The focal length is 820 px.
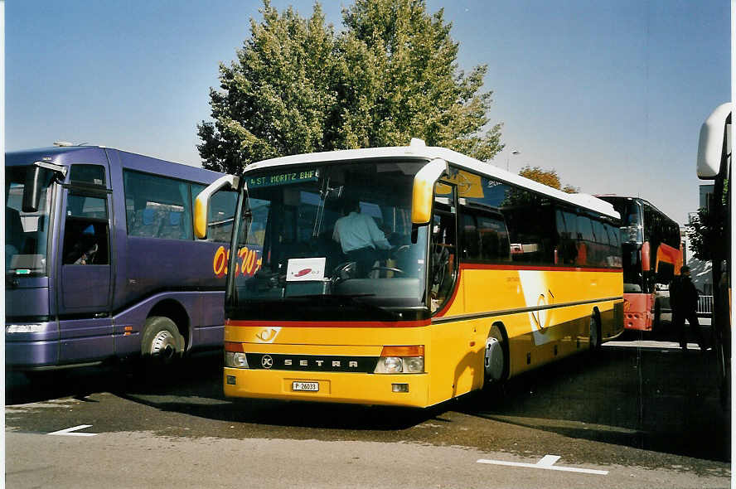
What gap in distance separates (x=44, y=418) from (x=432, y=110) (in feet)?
53.9

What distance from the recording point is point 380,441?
797cm

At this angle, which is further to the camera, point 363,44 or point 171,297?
point 363,44

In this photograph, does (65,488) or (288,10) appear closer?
(65,488)

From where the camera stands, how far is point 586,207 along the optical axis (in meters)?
15.3

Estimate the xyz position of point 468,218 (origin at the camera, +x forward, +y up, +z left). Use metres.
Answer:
(9.44, 0.30, -1.16)

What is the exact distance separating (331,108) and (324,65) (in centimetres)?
138

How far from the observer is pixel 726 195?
7816 mm

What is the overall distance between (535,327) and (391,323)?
162 inches

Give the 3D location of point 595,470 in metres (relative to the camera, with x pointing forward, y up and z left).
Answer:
(6.65, -1.83, -1.85)

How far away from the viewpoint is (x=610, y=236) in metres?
17.2

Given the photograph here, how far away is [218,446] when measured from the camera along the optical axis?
7758 mm

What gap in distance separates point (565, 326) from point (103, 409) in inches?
282

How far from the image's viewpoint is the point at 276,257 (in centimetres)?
877

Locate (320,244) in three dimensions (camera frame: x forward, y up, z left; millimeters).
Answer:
(8508, 4, 495)

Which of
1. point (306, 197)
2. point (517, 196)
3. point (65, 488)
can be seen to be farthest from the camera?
point (517, 196)

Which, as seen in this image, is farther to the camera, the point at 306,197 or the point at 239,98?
the point at 239,98

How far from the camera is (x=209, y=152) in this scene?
97.8ft

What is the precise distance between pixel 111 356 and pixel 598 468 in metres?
6.97

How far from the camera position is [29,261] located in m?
10.3

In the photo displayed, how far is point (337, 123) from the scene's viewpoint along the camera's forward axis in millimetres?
24844

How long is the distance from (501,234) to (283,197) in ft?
9.85

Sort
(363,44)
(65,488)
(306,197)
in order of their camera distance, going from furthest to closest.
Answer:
(363,44) > (306,197) > (65,488)
